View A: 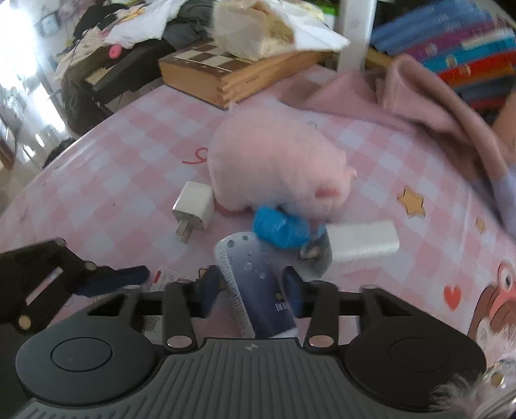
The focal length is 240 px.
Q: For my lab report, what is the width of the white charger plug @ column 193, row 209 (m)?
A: 0.030
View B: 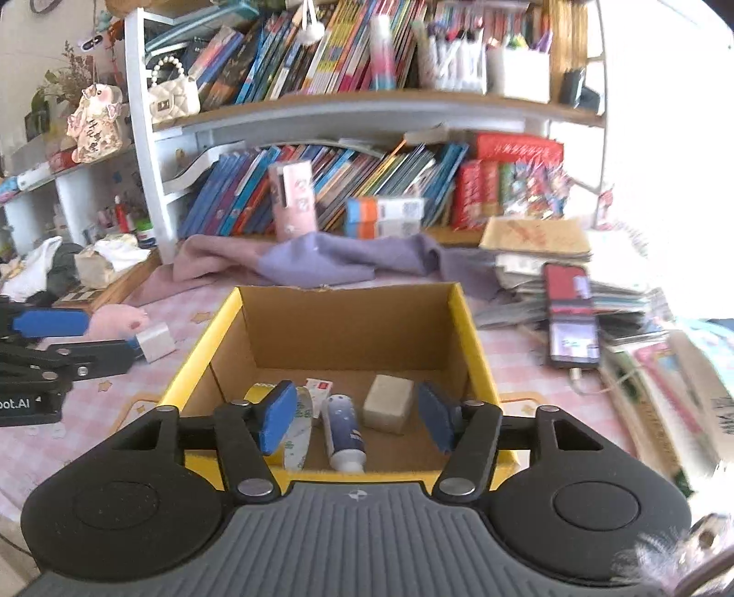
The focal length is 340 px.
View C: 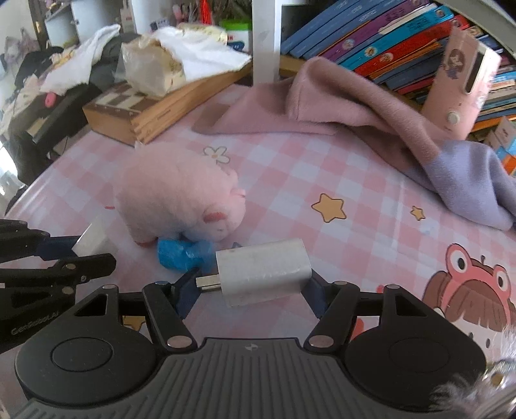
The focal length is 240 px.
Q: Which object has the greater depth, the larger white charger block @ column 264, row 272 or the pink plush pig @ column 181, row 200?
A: pink plush pig
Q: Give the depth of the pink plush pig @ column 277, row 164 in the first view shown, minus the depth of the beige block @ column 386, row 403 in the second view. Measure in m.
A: -0.170
